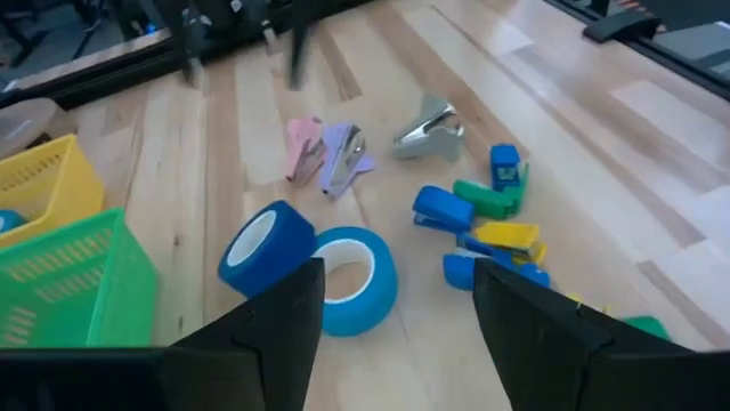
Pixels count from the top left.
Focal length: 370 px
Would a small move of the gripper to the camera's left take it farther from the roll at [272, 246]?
no
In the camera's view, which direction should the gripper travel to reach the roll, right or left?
left
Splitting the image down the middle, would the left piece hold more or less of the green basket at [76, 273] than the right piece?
more
